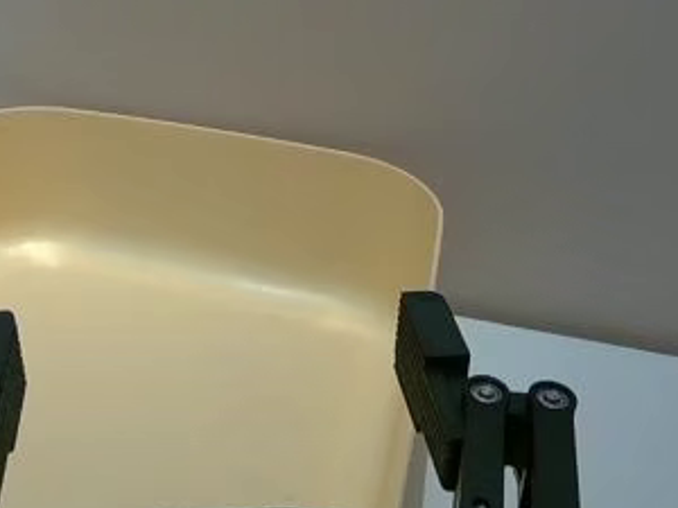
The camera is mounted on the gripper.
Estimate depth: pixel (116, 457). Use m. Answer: Pixel (116, 457) sits 0.36 m from the camera.
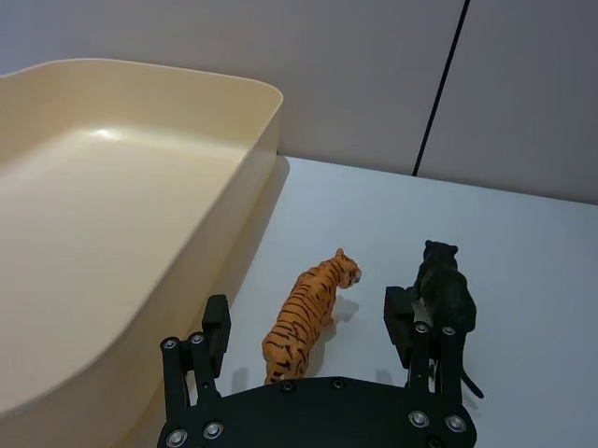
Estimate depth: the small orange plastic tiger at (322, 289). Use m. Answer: The small orange plastic tiger at (322, 289) sits 0.22 m from the camera.
